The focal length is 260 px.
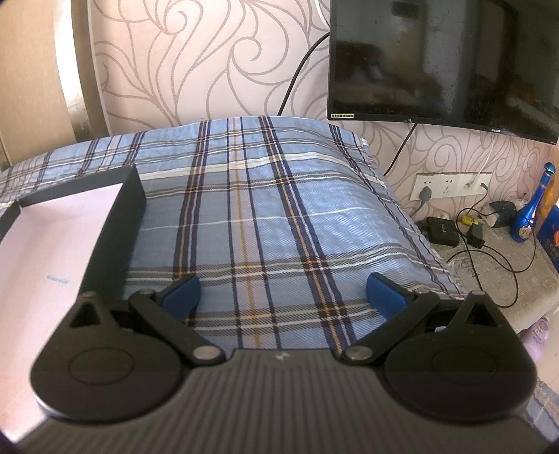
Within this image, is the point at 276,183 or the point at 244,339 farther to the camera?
the point at 276,183

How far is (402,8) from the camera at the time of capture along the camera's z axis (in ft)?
0.983

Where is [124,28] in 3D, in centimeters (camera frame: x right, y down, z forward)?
(-30.3, -35.5, 32.6)

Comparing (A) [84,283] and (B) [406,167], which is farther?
(B) [406,167]

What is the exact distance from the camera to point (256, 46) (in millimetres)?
406

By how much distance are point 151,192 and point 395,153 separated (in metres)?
0.548

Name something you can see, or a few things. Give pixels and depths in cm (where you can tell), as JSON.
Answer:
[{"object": "blue bottle", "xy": [531, 210]}, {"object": "black screen", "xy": [444, 59], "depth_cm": 36.2}]

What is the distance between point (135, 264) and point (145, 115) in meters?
0.415

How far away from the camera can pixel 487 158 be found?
62.3 cm

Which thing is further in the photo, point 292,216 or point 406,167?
point 406,167

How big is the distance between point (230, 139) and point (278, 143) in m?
0.062

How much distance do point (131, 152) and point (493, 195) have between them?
1067mm

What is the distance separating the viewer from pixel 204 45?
388mm

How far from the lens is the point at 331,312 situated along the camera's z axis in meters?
0.136

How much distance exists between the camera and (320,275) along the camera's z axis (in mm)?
158

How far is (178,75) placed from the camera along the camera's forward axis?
1.364 ft

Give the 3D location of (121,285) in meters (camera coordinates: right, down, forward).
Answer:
(-0.108, 0.047, 0.144)

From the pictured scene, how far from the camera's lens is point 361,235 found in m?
0.185
